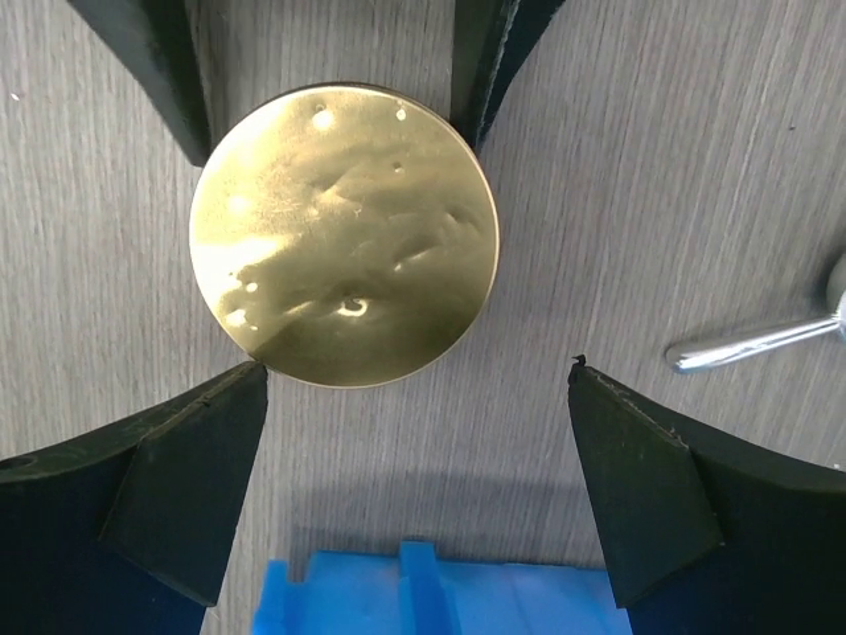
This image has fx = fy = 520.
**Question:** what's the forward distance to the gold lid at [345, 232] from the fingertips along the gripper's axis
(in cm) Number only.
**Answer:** 2.1

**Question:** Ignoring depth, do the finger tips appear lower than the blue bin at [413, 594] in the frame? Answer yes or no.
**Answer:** No

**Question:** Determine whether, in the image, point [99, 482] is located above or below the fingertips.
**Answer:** Below

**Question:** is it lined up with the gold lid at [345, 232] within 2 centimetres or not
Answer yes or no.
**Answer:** No

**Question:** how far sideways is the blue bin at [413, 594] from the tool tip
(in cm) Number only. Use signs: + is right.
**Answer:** -0.2

